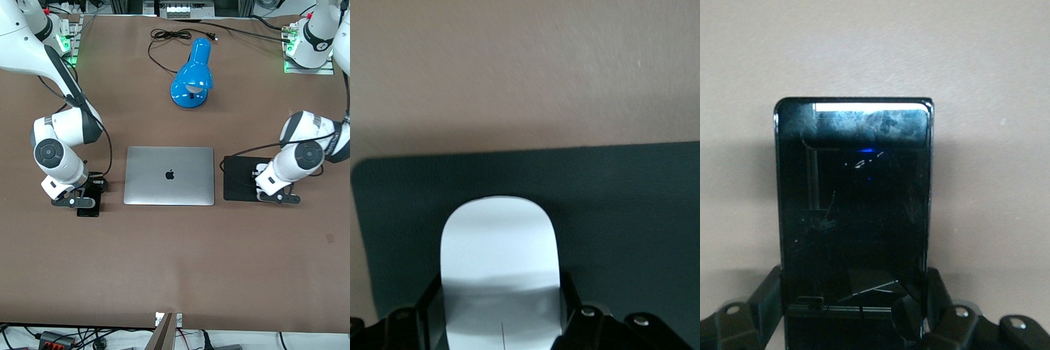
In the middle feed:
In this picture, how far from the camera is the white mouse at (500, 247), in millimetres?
About 143mm
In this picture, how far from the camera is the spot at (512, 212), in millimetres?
About 142mm
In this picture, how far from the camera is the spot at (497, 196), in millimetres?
About 145mm
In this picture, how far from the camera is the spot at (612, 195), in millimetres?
About 152mm
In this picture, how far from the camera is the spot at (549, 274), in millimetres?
About 145mm
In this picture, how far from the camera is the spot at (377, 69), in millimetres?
About 129mm
